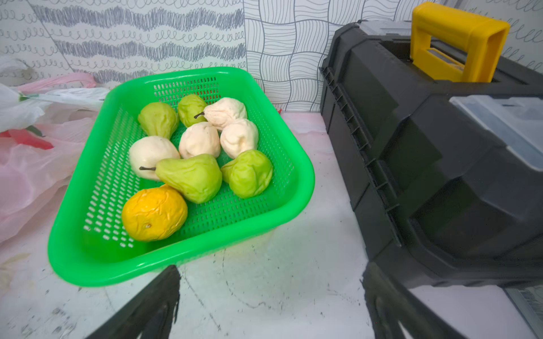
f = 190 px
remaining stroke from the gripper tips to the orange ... 111 mm
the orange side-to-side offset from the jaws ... 135 mm to the left
